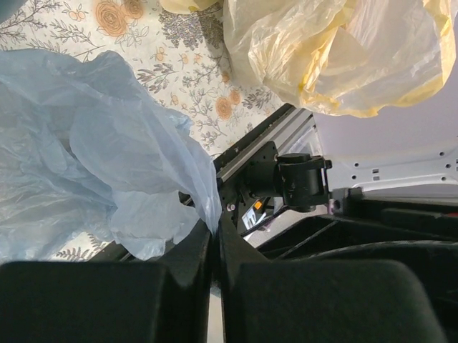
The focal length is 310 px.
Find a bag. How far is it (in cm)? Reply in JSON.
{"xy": [351, 56], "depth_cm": 53.1}
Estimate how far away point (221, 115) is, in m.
0.520
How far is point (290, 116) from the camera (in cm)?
69.1
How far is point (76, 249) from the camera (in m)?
0.333
